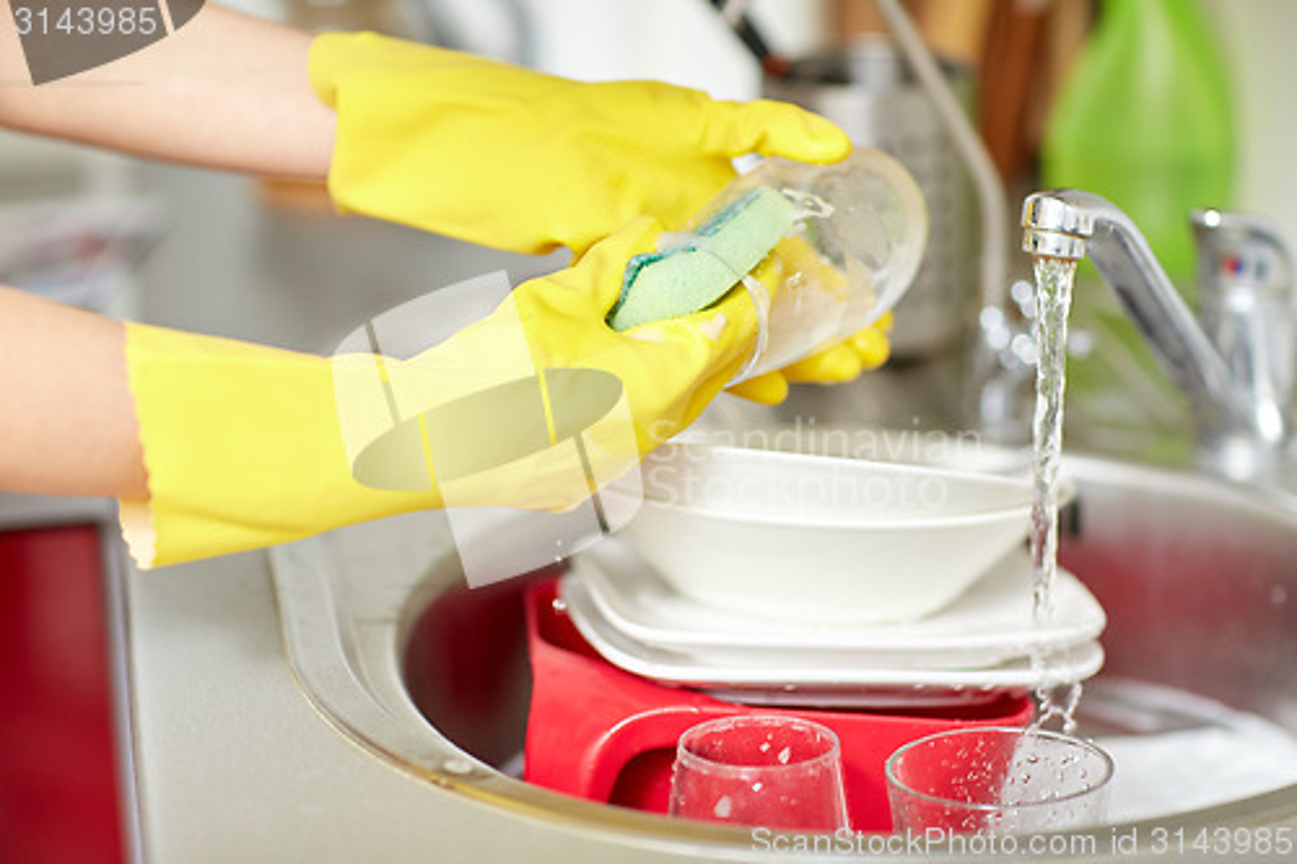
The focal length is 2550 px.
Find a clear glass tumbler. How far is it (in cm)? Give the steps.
Pixel: (997, 782)
Edge pixels: (888, 784), (1111, 777)
Size in pixels = √((1111 - 888)² + (784 - 777)²) = 223 px
Actual size ≈ 8.3 cm
Depth = focal length × actual size / size in pixels = 2550 × 8.3 / 223 = 94.9 cm
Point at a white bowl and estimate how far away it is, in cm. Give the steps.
Pixel: (823, 533)
Edge pixels: (626, 528), (1020, 543)
Size in pixels = √((1020 - 626)² + (543 - 528)²) = 394 px
Actual size ≈ 16.6 cm
Depth = focal length × actual size / size in pixels = 2550 × 16.6 / 394 = 107.4 cm
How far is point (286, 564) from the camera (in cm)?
116.1
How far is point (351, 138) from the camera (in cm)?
109.6
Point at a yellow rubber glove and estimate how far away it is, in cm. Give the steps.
Pixel: (424, 406)
Edge pixels: (123, 504), (750, 343)
Size in pixels = √((750 - 123)² + (504 - 343)²) = 647 px
Actual size ≈ 23.6 cm
Depth = focal length × actual size / size in pixels = 2550 × 23.6 / 647 = 93.0 cm
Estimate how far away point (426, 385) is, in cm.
92.7
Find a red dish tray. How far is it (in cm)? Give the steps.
Pixel: (649, 720)
Edge pixels: (535, 709), (1023, 725)
Size in pixels = √((1023 - 535)² + (725 - 709)²) = 488 px
Actual size ≈ 19.8 cm
Depth = focal length × actual size / size in pixels = 2550 × 19.8 / 488 = 103.5 cm
